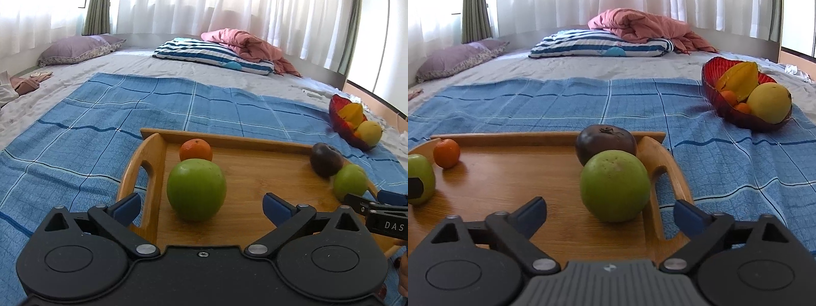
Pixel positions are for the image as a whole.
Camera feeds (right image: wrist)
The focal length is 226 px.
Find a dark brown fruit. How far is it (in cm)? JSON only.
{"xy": [605, 142], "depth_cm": 22.5}
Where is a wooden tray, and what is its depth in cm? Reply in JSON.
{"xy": [507, 183], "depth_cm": 23.1}
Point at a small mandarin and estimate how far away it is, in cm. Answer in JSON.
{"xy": [446, 153], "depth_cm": 23.9}
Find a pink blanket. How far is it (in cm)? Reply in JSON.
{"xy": [643, 26], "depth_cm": 94.3}
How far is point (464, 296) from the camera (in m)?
0.04
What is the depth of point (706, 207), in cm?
19.9
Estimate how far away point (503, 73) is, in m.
0.80
